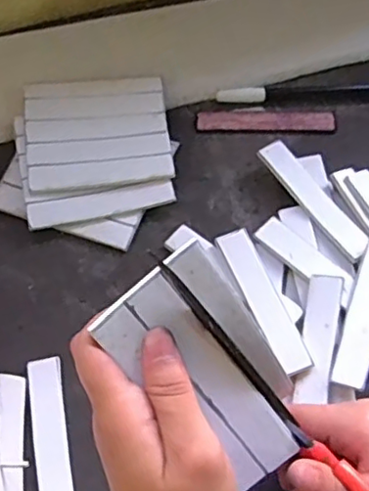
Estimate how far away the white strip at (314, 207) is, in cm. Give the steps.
Edges: (266, 146), (363, 254)
Physical size ≈ 10.3 cm
Apparent size = √((363 − 266)² + (254 − 146)²) = 145 px
Focal length ≈ 610 px
Depth = focal length × physical size / apparent size = 610 × 10.3 / 145 = 43.3 cm
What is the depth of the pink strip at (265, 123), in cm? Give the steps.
Edges: (195, 120), (335, 121)
Physical size ≈ 11.1 cm
Apparent size = √((335 − 195)² + (121 − 120)²) = 140 px
Depth = focal length × physical size / apparent size = 610 × 11.1 / 140 = 48.4 cm
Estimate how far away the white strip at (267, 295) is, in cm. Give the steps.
Edges: (228, 233), (301, 372)
Physical size ≈ 10.4 cm
Apparent size = √((301 − 228)² + (372 − 233)²) = 157 px
Depth = focal length × physical size / apparent size = 610 × 10.4 / 157 = 40.4 cm
